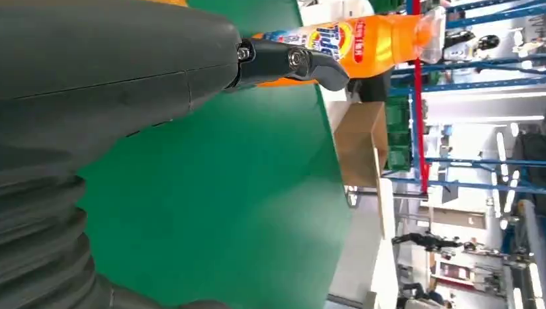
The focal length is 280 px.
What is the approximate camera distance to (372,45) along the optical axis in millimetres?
369

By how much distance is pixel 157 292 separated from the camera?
314mm

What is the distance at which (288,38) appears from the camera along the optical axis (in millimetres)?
423

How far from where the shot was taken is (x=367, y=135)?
0.821 metres

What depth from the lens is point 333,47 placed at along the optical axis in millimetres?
386

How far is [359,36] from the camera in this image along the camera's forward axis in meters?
0.373

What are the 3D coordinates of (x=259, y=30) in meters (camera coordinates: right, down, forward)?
(-0.025, -0.228, 0.523)

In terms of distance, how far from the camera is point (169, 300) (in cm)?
32.8

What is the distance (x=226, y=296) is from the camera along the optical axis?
16.38 inches

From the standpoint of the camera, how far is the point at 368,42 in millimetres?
370
